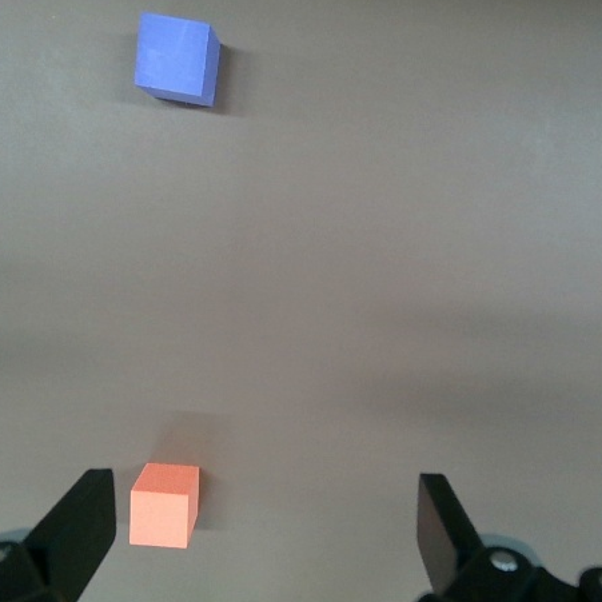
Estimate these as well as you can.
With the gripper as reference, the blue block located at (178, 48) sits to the left.
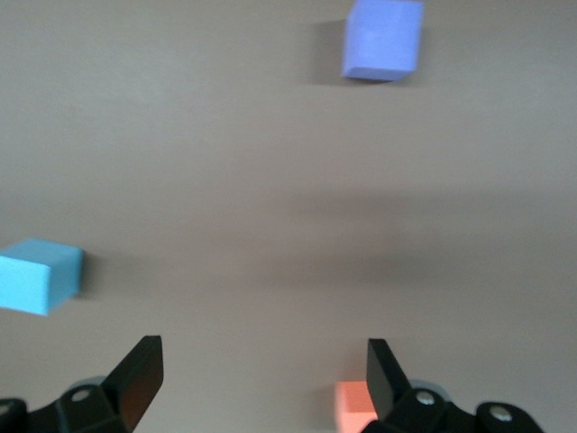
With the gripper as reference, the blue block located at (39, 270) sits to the left.
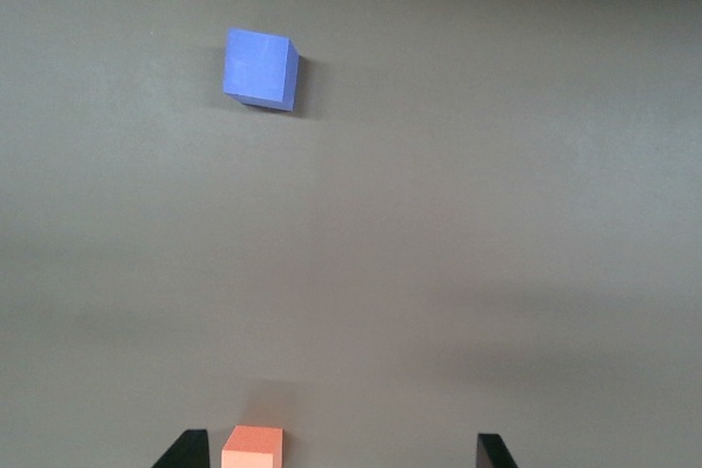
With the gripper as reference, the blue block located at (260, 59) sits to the left.
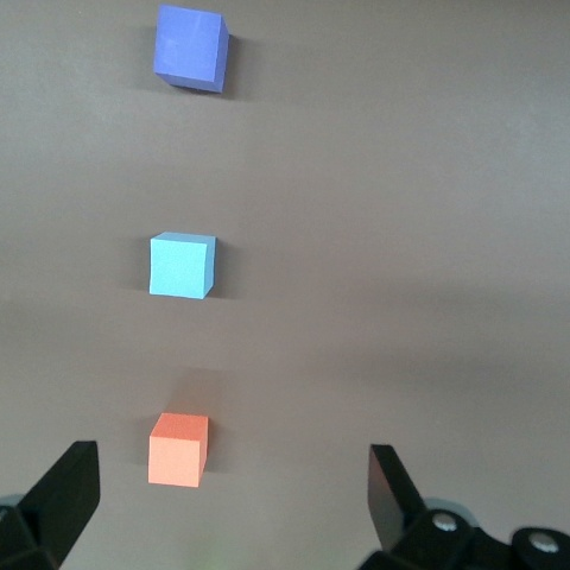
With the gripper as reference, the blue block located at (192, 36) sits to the left.
